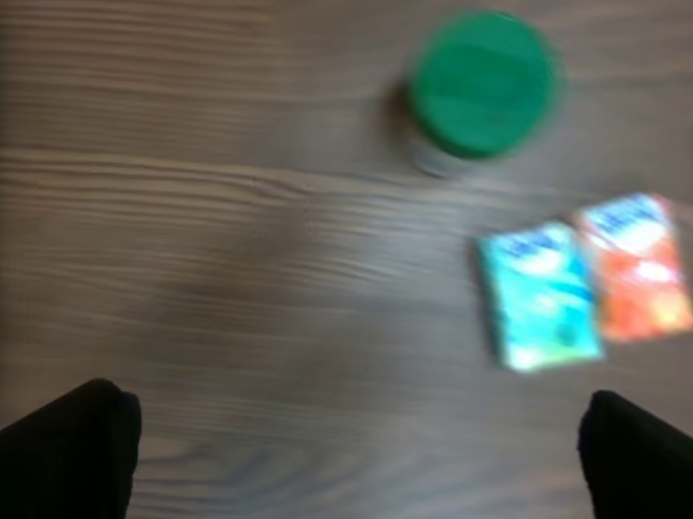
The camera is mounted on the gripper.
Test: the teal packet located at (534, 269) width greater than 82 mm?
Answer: no
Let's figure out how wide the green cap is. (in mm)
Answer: approximately 61 mm
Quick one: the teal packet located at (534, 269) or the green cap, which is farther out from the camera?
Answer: the teal packet
